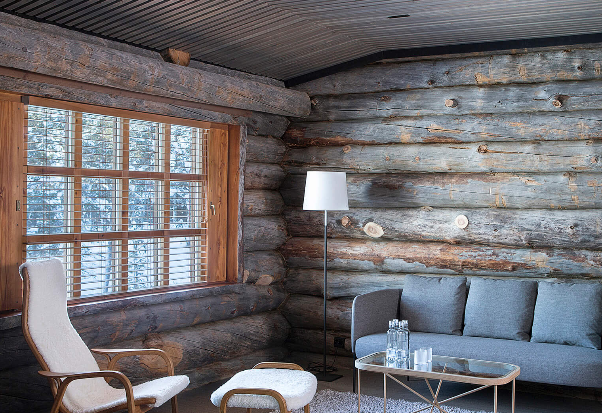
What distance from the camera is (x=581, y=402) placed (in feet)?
17.3

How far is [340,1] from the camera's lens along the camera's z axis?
15.2 feet

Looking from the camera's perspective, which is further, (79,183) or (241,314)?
(241,314)

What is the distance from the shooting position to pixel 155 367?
5.30m

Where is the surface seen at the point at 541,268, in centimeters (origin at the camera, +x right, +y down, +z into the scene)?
(207, 53, 565)

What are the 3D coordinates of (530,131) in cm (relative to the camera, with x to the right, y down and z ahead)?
(198, -65, 572)

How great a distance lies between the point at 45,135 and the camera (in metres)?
4.80

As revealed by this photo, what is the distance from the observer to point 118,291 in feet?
17.7

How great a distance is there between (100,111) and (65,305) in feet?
5.07

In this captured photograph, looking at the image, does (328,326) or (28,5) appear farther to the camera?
(328,326)

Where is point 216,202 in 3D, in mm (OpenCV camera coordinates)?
(-788, -34, 6290)

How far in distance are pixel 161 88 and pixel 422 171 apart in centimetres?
248

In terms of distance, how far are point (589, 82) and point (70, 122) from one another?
13.5 ft

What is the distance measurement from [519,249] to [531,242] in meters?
0.12

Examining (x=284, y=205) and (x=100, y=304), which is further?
(x=284, y=205)

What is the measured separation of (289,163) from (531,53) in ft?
8.41

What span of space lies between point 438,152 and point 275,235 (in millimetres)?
1835

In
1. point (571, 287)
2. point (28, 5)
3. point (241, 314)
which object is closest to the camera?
point (28, 5)

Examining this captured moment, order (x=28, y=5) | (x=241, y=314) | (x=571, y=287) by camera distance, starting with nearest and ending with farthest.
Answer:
1. (x=28, y=5)
2. (x=571, y=287)
3. (x=241, y=314)

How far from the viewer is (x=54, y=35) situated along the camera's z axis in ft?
14.5

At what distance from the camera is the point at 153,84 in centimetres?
507

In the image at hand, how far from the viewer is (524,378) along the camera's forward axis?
15.7 feet

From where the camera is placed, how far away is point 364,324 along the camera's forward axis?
556 cm
